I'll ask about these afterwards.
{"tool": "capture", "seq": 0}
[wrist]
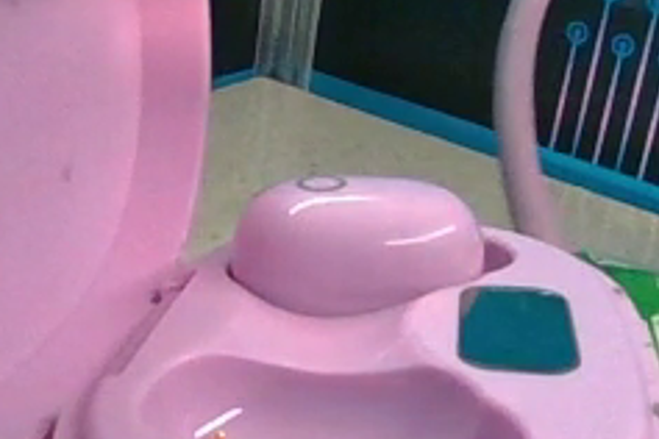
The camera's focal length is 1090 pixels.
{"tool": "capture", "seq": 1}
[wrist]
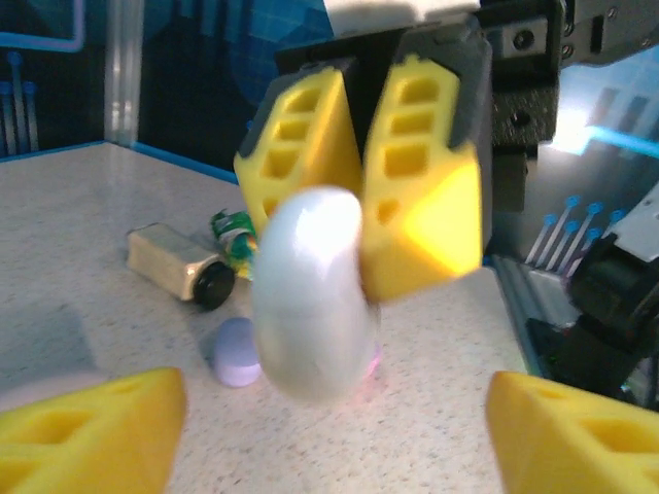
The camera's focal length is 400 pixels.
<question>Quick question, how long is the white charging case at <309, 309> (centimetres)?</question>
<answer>4.3 centimetres.</answer>
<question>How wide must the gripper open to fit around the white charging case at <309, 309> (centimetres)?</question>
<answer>2.2 centimetres.</answer>
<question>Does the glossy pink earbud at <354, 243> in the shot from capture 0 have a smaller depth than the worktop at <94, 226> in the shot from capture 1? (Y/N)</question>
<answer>Y.</answer>
